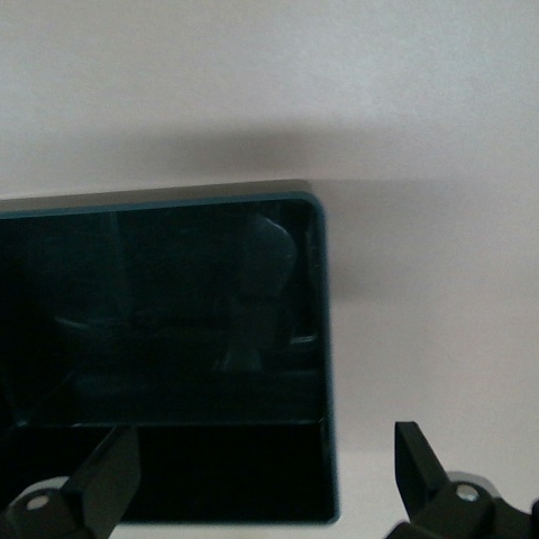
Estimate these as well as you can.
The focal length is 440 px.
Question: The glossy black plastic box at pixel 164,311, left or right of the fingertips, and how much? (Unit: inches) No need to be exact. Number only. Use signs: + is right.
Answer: -4

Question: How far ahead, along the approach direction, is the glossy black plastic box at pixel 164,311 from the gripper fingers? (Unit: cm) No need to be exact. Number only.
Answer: 21

